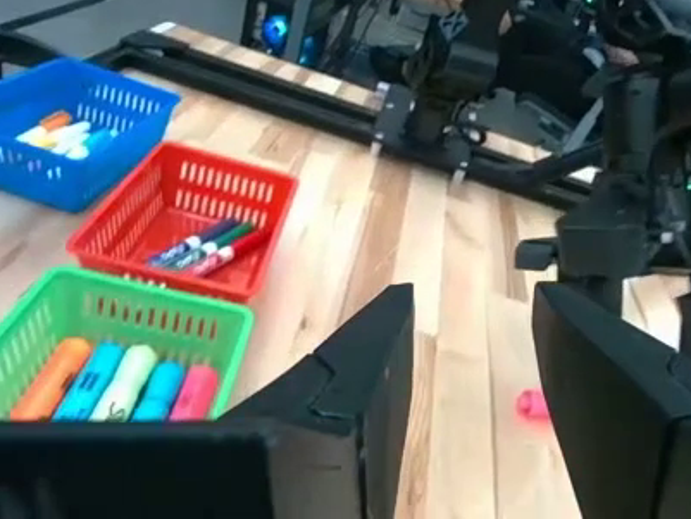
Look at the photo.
In a selfie-style mirrored version of this photo, is the green basket located at x=85, y=304 on the left side?
=> No
Rotate the picture 90 degrees clockwise: which edge, bottom or top, is the green basket located at x=85, y=304 now closer to?
=> Top
